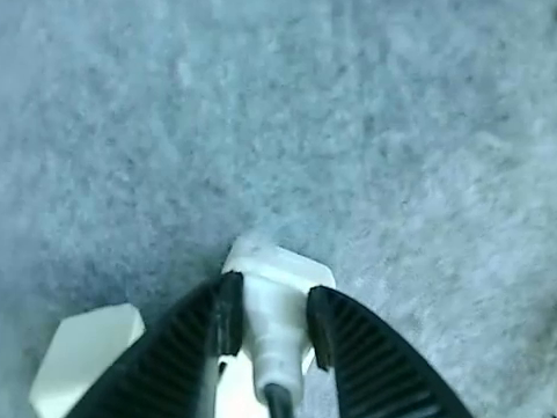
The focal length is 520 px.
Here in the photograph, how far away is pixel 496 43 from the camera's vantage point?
0.127 meters

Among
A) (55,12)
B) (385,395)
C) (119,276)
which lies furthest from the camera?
(119,276)

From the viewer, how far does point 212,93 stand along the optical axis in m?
0.128

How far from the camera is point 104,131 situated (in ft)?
0.426

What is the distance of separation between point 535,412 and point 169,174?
13.5 centimetres

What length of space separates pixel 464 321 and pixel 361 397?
73mm

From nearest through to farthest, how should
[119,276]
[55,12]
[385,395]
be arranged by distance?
[385,395]
[55,12]
[119,276]

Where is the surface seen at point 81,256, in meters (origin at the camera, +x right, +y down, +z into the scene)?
(-0.051, 0.012, 0.140)

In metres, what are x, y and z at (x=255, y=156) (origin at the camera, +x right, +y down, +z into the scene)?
(-0.006, -0.013, 0.133)

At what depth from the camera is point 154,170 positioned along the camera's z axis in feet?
0.437

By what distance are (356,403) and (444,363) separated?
0.076m

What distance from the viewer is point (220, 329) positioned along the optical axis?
11.2cm

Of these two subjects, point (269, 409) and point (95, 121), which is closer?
point (269, 409)

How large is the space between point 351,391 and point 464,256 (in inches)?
2.68

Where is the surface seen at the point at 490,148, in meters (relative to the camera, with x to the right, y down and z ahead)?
(0.056, -0.016, 0.135)

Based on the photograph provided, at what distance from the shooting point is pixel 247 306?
122 mm

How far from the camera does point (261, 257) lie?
5.26 inches

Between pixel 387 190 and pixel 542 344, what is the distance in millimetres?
71

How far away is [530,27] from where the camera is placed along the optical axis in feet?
0.413

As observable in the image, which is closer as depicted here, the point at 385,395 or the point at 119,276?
the point at 385,395

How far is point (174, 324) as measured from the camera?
0.353ft

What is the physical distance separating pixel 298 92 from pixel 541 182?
0.071 m
